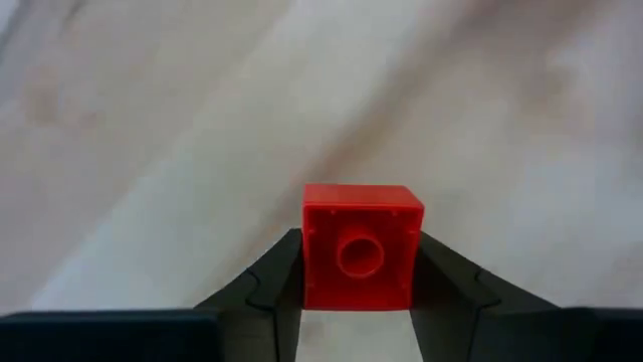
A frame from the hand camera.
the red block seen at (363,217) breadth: 3 cm
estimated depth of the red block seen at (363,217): 9 cm
